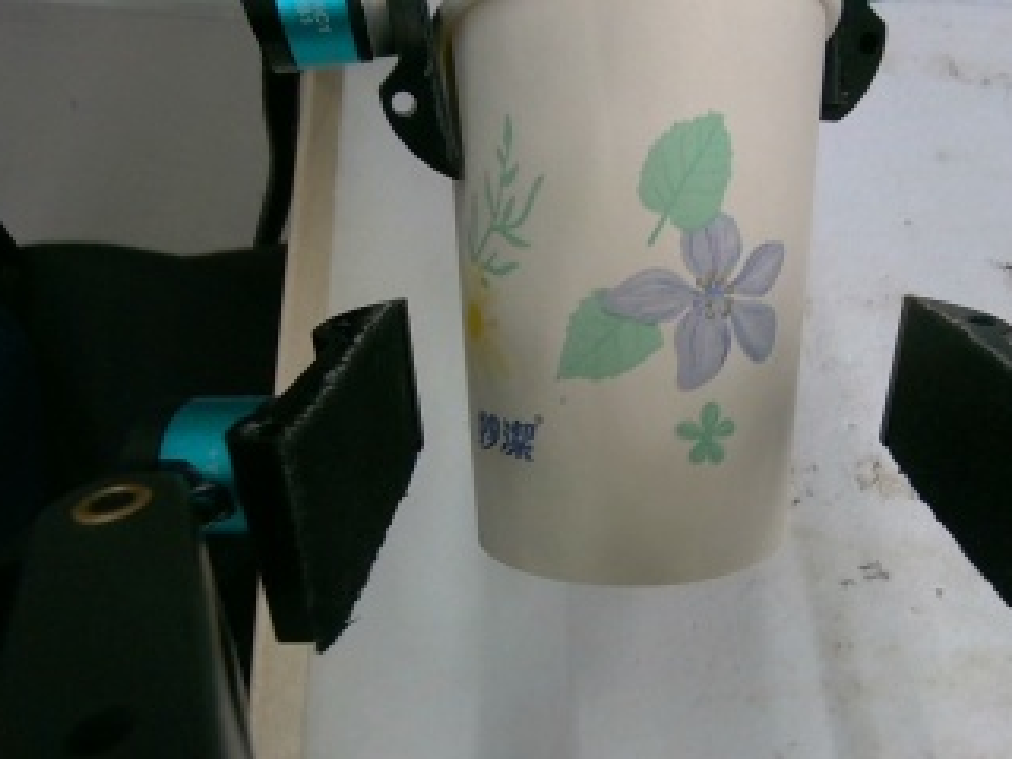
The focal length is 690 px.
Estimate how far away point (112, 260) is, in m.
0.34
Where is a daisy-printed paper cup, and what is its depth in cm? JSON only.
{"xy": [640, 102], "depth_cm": 7.6}
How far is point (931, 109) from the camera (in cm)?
31.4
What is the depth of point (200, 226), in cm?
93.8
